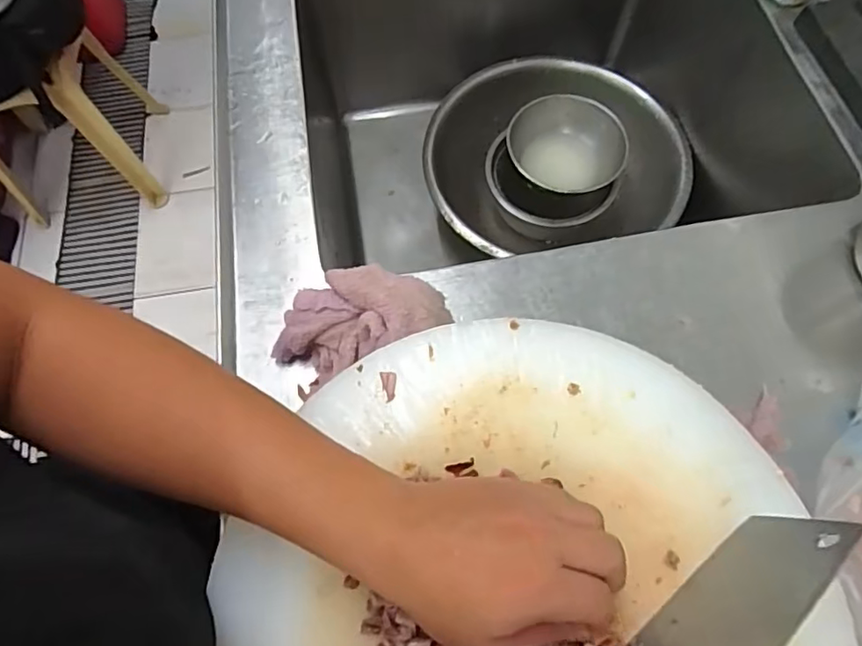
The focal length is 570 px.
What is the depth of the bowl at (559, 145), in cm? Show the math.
Edges: (506, 145), (628, 145)
Actual size ≈ 18.7 cm
Apparent size = 628 − 506 = 122 px
Depth = focal length × actual size / apparent size = 570 × 18.7 / 122 = 87.4 cm
